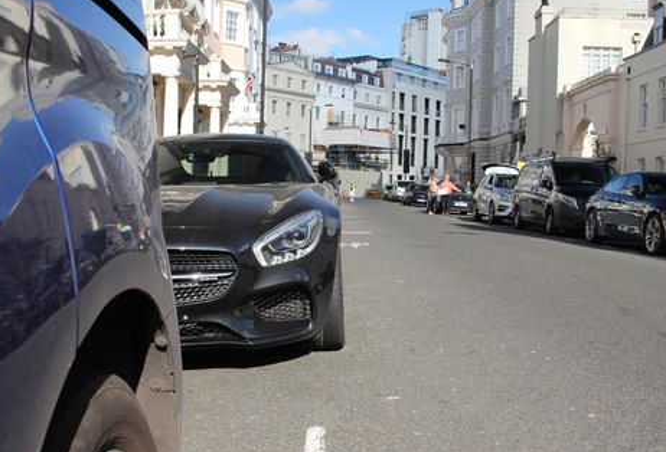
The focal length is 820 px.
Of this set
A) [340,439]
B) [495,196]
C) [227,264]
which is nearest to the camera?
[340,439]

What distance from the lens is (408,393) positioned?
4.82 metres

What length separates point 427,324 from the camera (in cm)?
701

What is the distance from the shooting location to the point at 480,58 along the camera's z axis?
64.4 m

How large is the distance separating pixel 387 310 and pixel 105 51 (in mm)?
5982

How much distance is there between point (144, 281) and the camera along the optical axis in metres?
1.96

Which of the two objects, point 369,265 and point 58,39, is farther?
point 369,265

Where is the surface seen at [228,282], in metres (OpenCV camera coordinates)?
(-0.61, 0.33, 4.74)

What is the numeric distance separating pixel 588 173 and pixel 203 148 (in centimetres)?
1578

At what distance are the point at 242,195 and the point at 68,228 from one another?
4007 millimetres

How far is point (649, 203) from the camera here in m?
14.9

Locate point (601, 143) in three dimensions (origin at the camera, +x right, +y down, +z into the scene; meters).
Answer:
(12.11, -3.74, 37.59)

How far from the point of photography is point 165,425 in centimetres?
224

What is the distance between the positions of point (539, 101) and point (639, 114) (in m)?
13.2

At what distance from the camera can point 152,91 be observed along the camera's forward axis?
248 cm

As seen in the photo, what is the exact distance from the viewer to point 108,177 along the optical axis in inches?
70.7

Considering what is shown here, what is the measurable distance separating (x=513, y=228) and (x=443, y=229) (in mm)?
3410

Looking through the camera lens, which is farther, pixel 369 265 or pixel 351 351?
pixel 369 265

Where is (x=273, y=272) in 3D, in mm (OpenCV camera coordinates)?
(-352, 275, 4781)

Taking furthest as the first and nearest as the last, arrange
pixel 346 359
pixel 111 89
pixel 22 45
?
pixel 346 359 → pixel 111 89 → pixel 22 45

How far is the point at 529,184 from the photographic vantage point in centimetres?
2179

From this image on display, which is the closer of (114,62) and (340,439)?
(114,62)

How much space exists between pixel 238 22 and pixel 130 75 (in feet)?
142
